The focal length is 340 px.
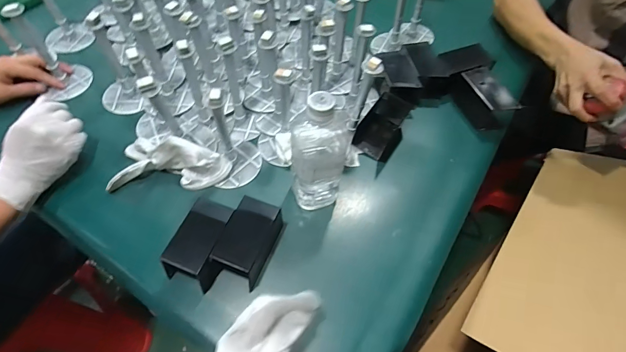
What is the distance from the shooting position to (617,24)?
2.238 feet

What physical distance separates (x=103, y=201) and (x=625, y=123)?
84.8 cm

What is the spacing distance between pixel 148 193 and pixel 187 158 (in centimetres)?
8.7

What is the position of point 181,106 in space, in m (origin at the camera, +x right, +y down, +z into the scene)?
(-0.237, -0.125, 0.612)

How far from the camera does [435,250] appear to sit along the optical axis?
497mm

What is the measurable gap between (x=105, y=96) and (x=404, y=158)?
0.553 meters

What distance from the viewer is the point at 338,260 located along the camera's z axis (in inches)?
18.72

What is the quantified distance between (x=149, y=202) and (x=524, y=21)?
79.0cm

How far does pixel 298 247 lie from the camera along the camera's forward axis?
0.486m

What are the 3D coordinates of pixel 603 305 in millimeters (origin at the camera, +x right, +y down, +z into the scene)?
(433, 192, 507)

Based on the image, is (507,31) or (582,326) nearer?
(582,326)

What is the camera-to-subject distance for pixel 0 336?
0.591 m

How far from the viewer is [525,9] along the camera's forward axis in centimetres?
69.7

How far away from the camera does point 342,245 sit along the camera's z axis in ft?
1.599

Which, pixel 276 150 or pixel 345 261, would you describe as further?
pixel 276 150

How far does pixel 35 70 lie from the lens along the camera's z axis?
2.031ft

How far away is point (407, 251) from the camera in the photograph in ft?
1.581

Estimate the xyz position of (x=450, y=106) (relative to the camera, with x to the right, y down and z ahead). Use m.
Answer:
(0.260, -0.132, 0.644)

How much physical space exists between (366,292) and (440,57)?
1.523 feet

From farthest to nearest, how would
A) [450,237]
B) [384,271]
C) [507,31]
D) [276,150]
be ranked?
[507,31], [276,150], [450,237], [384,271]

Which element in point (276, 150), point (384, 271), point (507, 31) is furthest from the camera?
point (507, 31)

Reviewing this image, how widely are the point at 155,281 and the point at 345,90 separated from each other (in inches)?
17.81

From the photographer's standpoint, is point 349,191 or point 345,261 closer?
point 345,261
